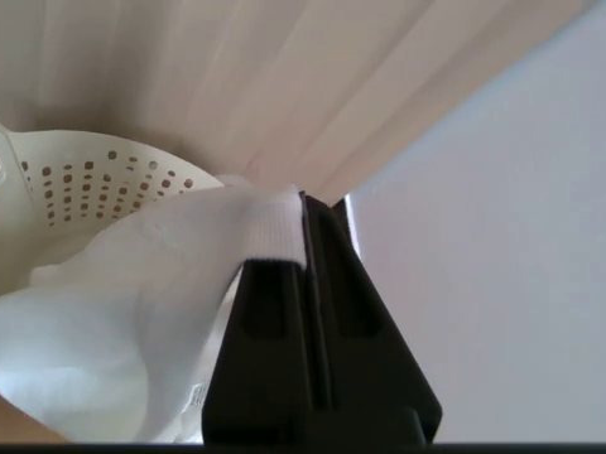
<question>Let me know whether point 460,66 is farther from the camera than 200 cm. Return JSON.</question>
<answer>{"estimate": false}</answer>
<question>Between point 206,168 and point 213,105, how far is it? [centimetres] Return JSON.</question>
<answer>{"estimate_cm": 24.2}</answer>
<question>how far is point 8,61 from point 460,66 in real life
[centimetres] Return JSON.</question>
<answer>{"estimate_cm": 83.2}</answer>
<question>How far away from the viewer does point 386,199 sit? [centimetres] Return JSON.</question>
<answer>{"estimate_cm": 109.3}</answer>
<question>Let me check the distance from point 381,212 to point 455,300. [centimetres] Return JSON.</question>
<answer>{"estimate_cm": 32.0}</answer>
